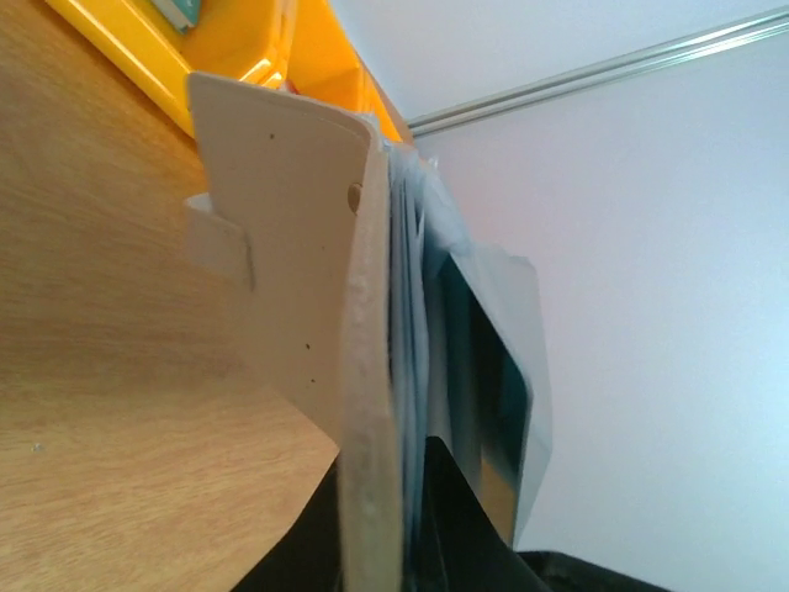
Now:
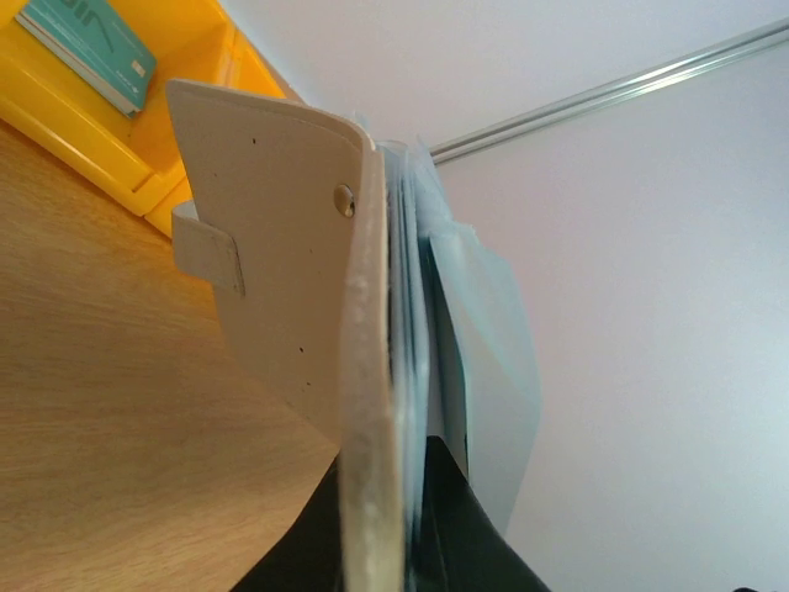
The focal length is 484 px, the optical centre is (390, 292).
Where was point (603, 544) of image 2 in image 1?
[615, 512]
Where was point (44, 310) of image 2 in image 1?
[98, 225]
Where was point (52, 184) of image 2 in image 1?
[106, 95]
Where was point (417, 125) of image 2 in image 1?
[461, 74]
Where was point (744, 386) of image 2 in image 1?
[779, 369]
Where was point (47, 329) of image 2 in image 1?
[100, 246]
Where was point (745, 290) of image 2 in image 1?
out of view
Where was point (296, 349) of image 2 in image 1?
moved
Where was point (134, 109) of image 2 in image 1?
[188, 24]
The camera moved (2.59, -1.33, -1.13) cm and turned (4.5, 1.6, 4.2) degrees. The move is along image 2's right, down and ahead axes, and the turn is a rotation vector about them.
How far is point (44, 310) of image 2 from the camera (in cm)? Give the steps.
Match in image 1: (98, 225)
Lens distortion: small
Without the rotation = (98, 225) rotated by (-4.5, -1.6, -4.2) degrees = (78, 285)
Parallax in x = 78 - 44 = 34 px
Pixels from centre = 78 - 390 = -312 px
Depth = (focal length × move right - pixels from centre × move ahead) / parallax = (484 × 2.59 - (-312) × (-1.13)) / 34 = (1253.56 - 352.56) / 34 = 901 / 34 = 26.5 cm
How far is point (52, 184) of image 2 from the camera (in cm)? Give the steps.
Match in image 1: (106, 95)
Lens distortion: small
Without the rotation = (106, 95) rotated by (-4.5, -1.6, -4.2) degrees = (83, 156)
Parallax in x = 83 - 52 = 31 px
Pixels from centre = 83 - 390 = -307 px
Depth = (focal length × move right - pixels from centre × move ahead) / parallax = (484 × 2.59 - (-307) × (-1.13)) / 31 = (1253.56 - 346.91) / 31 = 906.65 / 31 = 29.2 cm
